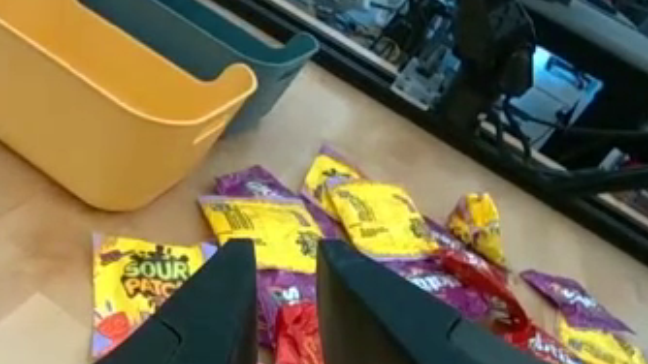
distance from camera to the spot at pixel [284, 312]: 33.2 cm.
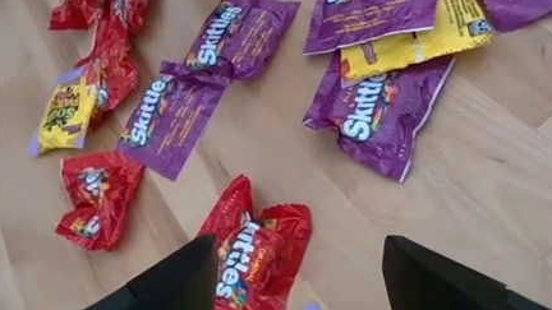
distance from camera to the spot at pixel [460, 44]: 23.0 cm.
